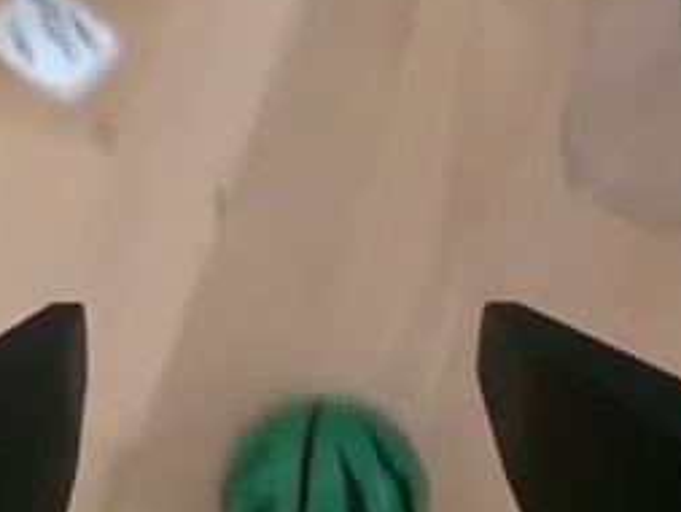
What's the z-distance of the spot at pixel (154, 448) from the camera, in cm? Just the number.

29.9

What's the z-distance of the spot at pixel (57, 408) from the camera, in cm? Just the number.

8.9

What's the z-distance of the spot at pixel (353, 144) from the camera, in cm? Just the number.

33.6

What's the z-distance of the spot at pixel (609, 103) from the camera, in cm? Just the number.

35.8

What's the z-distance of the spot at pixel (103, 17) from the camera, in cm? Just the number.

33.1

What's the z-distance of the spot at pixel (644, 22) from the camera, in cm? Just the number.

36.9

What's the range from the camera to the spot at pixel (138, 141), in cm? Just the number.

32.2

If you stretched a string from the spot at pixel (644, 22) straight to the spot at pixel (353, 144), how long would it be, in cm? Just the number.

13.3

